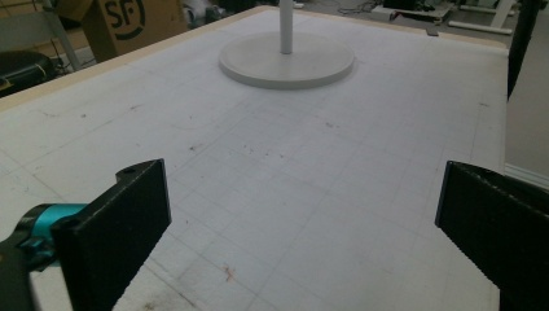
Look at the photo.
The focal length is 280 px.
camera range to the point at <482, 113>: 338 millimeters
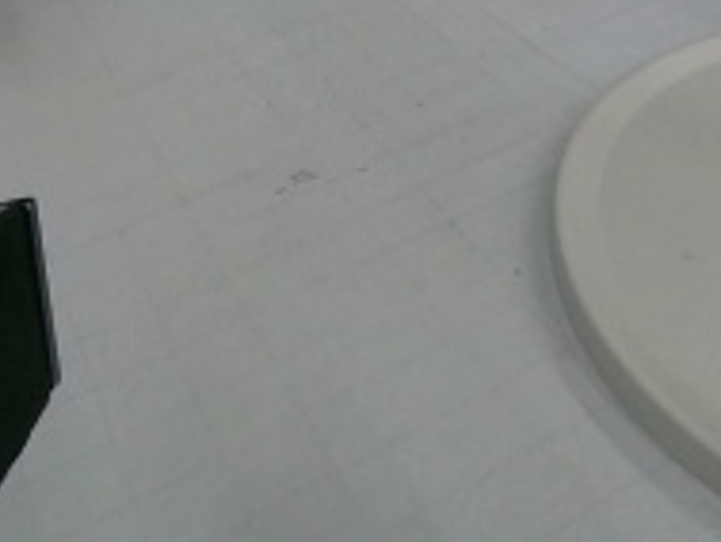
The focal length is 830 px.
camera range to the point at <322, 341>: 236 millimeters
